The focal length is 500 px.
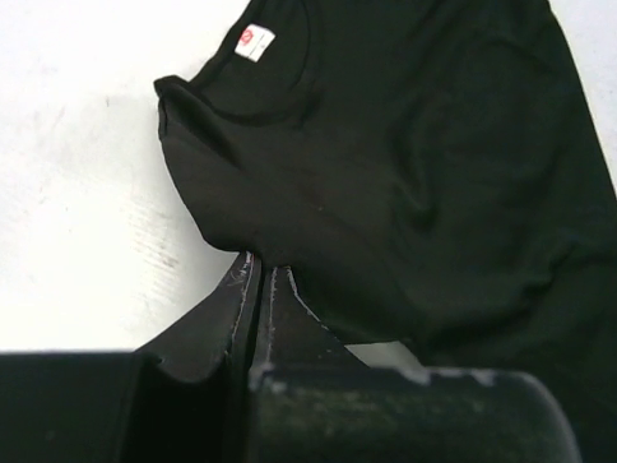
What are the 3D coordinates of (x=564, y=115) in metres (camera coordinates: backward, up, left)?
(-0.455, 0.104, -0.229)

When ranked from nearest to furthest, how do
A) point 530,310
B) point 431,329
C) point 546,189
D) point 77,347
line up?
point 77,347
point 431,329
point 530,310
point 546,189

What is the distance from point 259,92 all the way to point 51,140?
0.163 meters

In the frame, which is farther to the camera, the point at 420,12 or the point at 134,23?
the point at 420,12

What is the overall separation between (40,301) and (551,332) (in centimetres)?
37.5

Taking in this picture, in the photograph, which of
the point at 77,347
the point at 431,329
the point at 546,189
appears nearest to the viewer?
the point at 77,347

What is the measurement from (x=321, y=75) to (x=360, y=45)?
5.2 centimetres

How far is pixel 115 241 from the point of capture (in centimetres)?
35.5

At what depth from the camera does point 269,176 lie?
0.374 metres

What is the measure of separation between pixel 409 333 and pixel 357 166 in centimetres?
13.2

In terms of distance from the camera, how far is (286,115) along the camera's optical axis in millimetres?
391

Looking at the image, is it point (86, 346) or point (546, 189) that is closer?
point (86, 346)

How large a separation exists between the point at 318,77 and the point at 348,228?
5.08 inches

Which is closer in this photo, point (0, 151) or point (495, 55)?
point (0, 151)

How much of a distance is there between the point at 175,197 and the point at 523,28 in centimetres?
35.4

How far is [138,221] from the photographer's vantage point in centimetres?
36.2

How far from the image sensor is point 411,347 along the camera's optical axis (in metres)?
0.372

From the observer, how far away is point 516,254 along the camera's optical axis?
0.406 metres

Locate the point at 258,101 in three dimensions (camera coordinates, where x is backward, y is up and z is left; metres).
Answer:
(-0.392, 0.103, 0.040)

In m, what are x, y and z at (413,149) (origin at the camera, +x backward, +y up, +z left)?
(-0.409, 0.066, -0.085)

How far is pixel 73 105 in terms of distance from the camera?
1.218 ft

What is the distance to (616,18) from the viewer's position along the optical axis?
510mm

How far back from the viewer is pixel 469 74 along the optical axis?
1.468 feet
